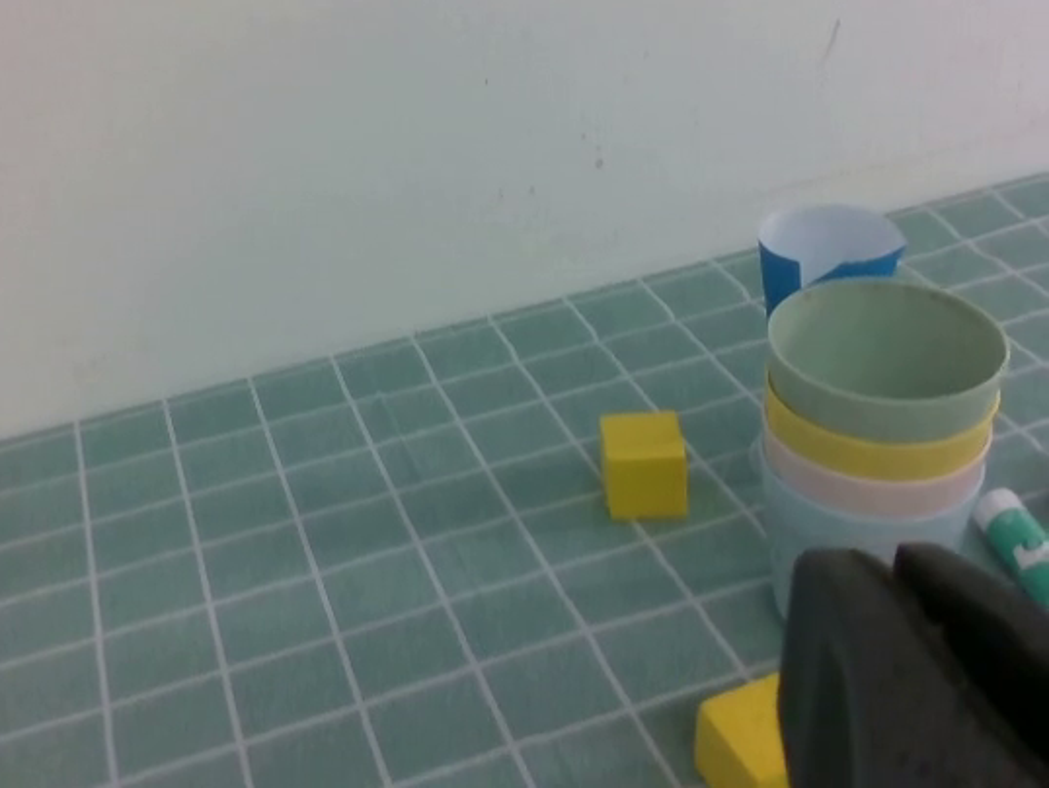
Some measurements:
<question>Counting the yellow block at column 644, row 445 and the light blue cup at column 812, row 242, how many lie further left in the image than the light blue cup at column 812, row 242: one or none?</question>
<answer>one</answer>
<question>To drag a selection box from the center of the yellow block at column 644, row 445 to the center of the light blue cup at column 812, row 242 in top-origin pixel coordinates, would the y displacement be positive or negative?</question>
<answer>negative</answer>
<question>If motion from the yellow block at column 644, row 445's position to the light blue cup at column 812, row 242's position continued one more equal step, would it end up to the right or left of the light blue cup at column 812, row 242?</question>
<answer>right</answer>
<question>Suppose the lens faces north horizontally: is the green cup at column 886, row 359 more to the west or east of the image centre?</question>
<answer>east</answer>
